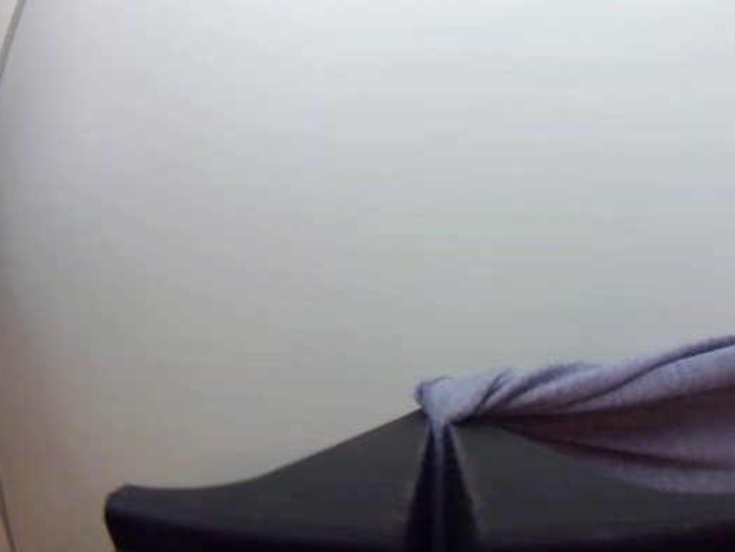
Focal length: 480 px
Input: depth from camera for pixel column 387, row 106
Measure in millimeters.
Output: About 520 mm
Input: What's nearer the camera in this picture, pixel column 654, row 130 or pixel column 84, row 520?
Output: Pixel column 654, row 130
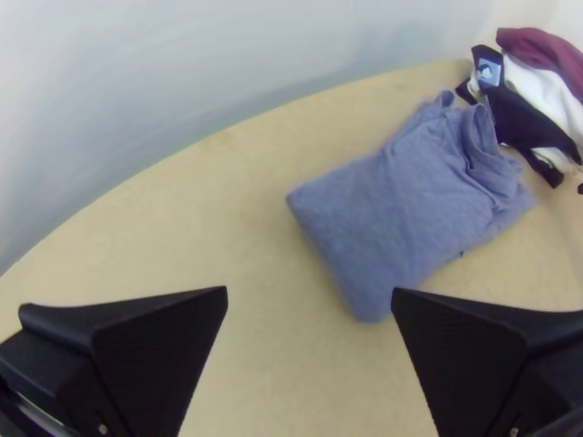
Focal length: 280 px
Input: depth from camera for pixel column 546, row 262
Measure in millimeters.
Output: About 273 mm
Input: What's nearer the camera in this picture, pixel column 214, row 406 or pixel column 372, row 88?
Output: Pixel column 214, row 406
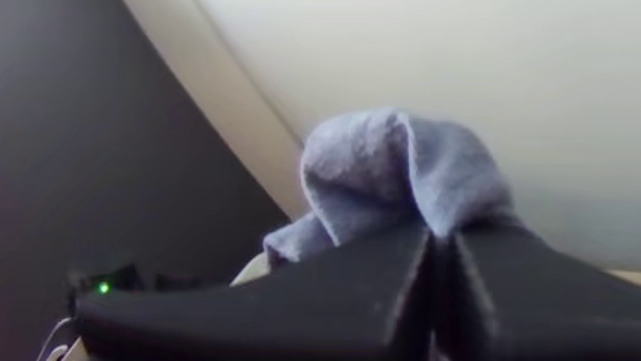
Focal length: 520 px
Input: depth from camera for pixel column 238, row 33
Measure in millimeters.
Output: About 1192 mm
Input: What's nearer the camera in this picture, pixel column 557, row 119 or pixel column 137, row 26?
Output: Pixel column 557, row 119
